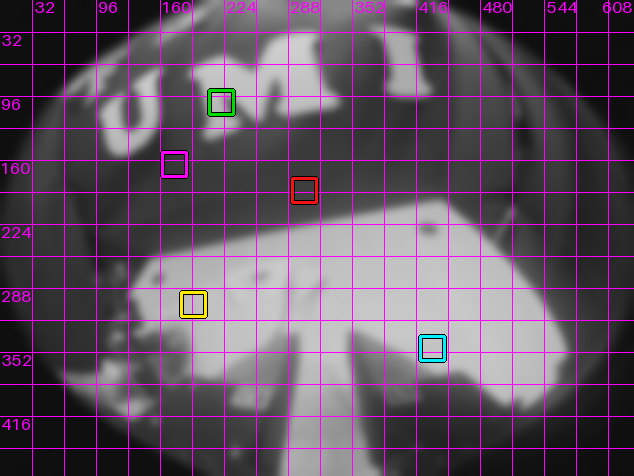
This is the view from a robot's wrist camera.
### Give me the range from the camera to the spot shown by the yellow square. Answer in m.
0.453 metres

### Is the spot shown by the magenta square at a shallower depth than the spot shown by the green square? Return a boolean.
false

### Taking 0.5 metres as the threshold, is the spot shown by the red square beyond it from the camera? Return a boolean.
true

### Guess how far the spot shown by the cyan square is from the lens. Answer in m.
0.258 metres

